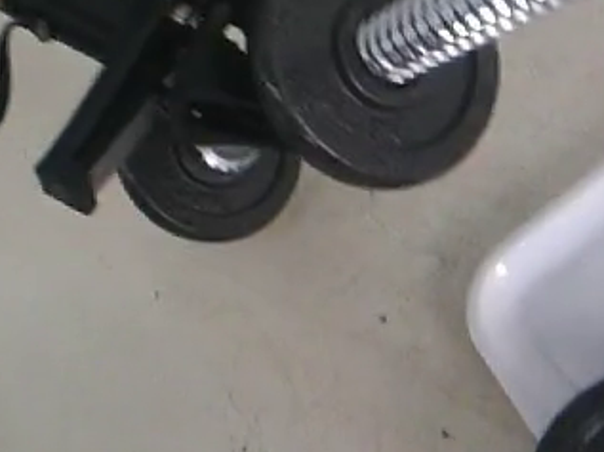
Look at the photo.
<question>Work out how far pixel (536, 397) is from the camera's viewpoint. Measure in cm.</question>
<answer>34 cm</answer>
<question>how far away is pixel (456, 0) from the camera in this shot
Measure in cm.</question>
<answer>25 cm</answer>
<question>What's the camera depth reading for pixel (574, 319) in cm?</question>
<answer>35 cm</answer>
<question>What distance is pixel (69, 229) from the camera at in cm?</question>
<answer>58 cm</answer>
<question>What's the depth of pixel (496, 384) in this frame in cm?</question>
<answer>36 cm</answer>
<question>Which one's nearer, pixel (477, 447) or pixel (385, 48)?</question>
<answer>pixel (385, 48)</answer>
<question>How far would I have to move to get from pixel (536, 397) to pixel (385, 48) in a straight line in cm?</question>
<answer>14 cm</answer>
